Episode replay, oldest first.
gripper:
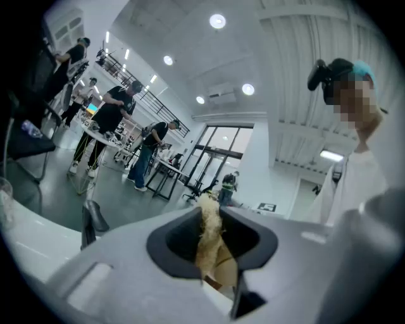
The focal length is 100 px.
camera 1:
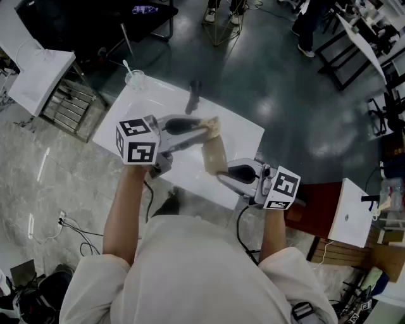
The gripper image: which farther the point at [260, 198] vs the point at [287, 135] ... The point at [260, 198].
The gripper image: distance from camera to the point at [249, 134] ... 5.06 metres.
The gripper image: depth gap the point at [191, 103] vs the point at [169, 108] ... 0.95 metres.
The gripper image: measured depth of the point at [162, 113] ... 5.82 metres.
